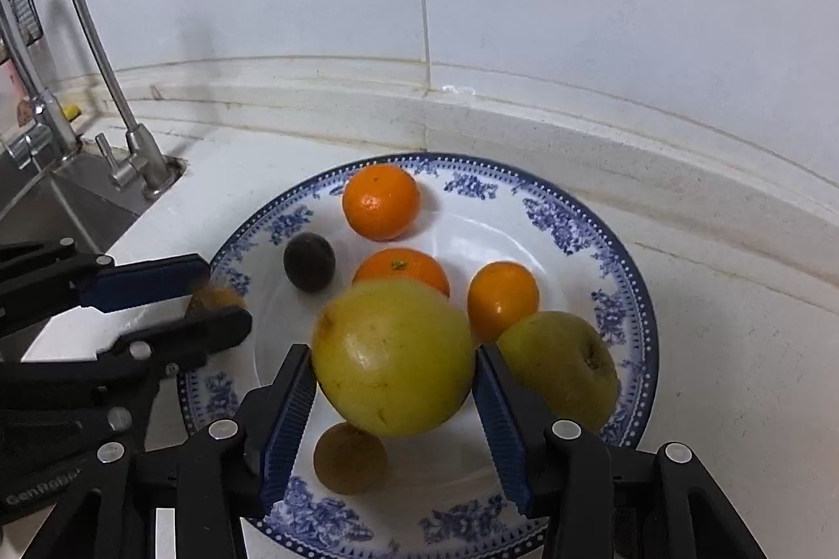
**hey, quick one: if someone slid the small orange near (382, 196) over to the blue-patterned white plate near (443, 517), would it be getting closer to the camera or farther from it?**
closer

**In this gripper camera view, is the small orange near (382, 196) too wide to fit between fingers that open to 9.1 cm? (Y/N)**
N

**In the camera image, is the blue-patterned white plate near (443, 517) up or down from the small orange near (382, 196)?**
down

